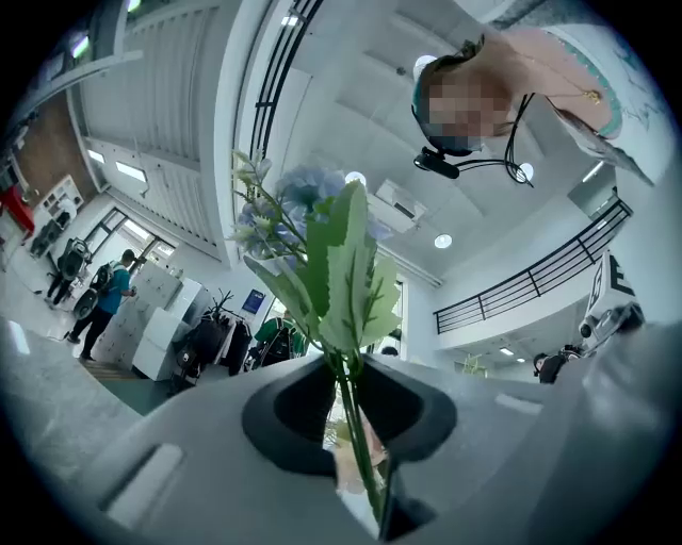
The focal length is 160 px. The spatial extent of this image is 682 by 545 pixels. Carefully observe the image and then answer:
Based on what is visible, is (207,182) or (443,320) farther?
(443,320)

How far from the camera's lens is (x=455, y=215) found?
4355 mm

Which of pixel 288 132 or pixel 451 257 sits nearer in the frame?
pixel 288 132

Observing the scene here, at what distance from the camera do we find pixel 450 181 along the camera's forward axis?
370.3cm

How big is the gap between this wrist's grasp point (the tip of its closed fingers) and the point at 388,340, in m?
4.416

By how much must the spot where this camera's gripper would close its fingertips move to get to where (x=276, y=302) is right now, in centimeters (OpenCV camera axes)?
(-141.6, 53.4, 314.3)

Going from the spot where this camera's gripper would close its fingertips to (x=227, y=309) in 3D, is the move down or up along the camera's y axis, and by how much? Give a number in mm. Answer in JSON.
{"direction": "down", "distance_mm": 558}

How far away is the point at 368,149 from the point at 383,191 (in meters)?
1.278

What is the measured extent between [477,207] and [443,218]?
119.1cm

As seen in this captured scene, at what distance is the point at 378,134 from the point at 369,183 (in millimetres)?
1410

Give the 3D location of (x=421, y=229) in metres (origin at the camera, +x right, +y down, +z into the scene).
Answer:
(2.668, -1.565, 5.050)

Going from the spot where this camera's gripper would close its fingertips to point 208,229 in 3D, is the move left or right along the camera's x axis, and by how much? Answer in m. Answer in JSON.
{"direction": "left", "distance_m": 2.553}

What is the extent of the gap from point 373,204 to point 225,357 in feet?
15.033

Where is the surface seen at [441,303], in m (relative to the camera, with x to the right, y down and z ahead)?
(3.285, 0.955, 4.833)

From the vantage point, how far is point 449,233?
4.853 meters

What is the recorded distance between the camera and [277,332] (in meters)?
1.614

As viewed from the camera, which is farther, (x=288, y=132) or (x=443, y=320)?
(x=443, y=320)

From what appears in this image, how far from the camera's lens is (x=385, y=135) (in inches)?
129.78

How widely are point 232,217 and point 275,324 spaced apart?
1.752 m

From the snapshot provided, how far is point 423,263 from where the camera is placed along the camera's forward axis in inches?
219.91

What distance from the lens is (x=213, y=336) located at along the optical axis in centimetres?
167.2

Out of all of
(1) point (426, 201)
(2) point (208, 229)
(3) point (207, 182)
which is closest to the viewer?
(3) point (207, 182)

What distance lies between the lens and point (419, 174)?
12.619ft

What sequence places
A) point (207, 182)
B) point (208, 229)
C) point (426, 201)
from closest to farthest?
1. point (207, 182)
2. point (208, 229)
3. point (426, 201)

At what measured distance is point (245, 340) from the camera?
2230 millimetres

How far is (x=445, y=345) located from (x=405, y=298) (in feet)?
5.949

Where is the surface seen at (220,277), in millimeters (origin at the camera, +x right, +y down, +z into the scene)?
(-2388, 39, 2693)
